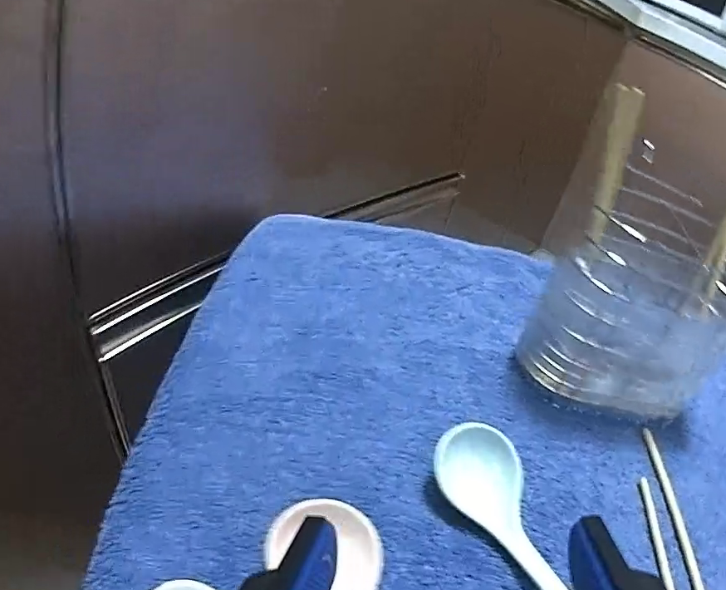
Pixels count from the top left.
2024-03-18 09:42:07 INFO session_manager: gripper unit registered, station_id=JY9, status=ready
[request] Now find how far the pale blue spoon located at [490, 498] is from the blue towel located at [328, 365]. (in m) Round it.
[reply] 0.13m
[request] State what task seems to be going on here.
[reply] picking up utensils, perhaps to put in the container
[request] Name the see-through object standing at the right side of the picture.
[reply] a clear ribbed container
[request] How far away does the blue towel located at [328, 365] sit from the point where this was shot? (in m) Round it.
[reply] 0.32m
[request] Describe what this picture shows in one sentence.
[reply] A gripper reaches over a blue towel holding a pale spoon, another pale rounded utensil, thin sticks and a clear ribbed container with sticks in it, in front of brown panels.
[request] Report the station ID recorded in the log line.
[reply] The station ID is JY9.
